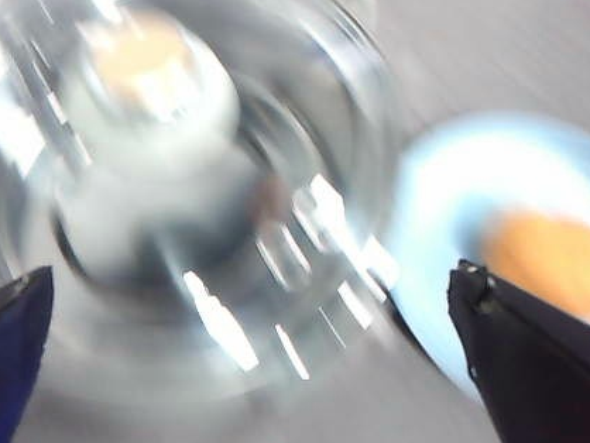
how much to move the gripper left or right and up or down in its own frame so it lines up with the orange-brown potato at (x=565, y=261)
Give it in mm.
right by 178 millimeters; down by 115 millimeters
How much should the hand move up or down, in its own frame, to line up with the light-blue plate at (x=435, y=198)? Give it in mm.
down by 107 millimeters
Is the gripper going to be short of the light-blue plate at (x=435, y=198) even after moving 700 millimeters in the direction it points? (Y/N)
N
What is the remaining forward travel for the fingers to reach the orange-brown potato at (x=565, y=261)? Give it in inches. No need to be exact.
about 8 inches
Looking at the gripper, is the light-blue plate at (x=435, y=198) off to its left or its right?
right
